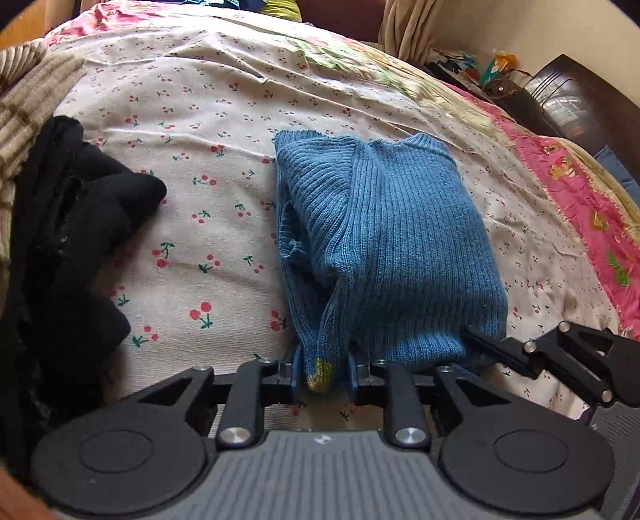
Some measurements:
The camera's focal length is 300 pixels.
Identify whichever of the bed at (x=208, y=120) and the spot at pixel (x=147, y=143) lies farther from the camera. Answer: The bed at (x=208, y=120)
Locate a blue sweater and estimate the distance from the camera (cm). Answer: (x=392, y=248), 17.5cm
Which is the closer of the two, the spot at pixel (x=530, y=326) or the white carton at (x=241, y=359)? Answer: Not visible
